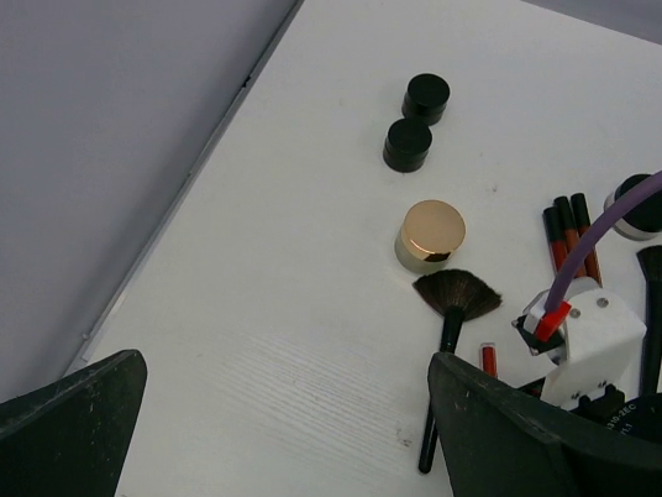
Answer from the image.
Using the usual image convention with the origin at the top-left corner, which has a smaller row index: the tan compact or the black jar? The black jar.
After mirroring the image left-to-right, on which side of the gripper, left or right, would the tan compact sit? Left.
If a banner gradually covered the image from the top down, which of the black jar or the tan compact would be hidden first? The black jar.
